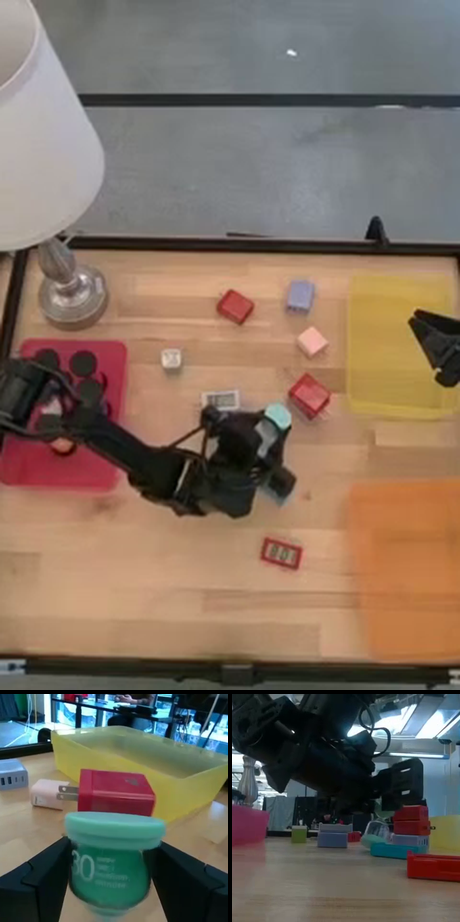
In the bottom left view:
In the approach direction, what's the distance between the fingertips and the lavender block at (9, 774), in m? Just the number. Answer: 0.201
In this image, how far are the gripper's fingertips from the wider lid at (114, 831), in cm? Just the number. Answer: 3.6
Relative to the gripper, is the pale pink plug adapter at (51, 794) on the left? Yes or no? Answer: Yes.
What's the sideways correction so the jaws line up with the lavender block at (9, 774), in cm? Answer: 12.8 left
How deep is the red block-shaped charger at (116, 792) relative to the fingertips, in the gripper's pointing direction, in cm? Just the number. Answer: 4.7
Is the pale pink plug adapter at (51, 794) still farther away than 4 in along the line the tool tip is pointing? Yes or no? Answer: Yes.
